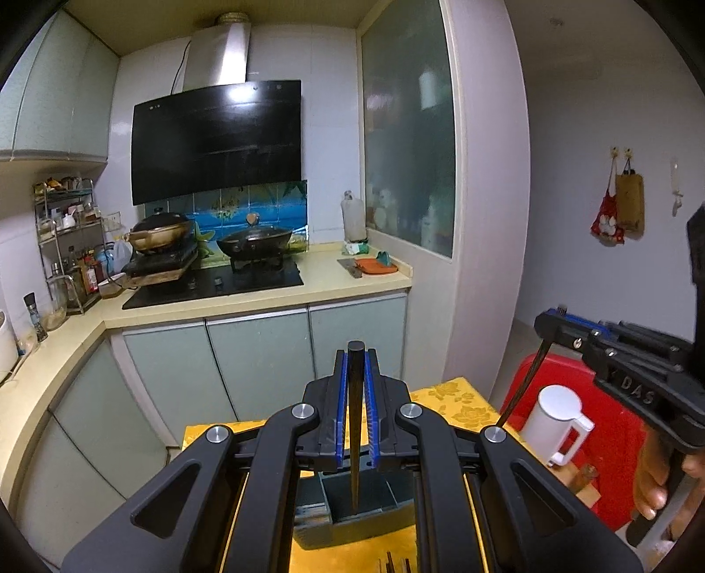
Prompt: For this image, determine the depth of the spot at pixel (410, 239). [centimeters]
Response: 100.9 cm

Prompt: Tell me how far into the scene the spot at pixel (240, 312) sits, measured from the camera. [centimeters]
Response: 85.0 cm

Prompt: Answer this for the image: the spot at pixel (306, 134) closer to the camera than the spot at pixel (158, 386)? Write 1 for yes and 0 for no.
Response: 0

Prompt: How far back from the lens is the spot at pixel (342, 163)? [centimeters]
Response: 131.3 cm

